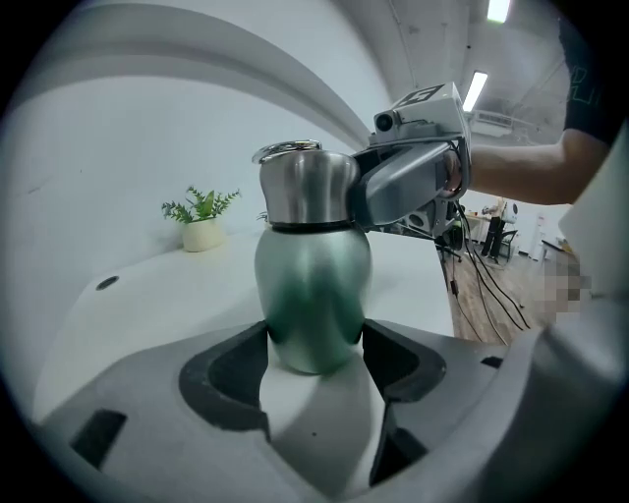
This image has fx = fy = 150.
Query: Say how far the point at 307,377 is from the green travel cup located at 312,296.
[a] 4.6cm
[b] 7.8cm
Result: [b] 7.8cm
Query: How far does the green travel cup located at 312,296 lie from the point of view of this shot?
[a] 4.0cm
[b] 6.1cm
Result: [b] 6.1cm
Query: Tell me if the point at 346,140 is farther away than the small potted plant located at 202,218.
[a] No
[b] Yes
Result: [b] Yes
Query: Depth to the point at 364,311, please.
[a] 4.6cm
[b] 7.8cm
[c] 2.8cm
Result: [b] 7.8cm
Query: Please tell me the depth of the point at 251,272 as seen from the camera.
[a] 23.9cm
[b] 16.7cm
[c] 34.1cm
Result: [a] 23.9cm
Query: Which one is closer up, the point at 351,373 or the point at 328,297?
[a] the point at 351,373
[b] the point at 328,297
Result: [b] the point at 328,297
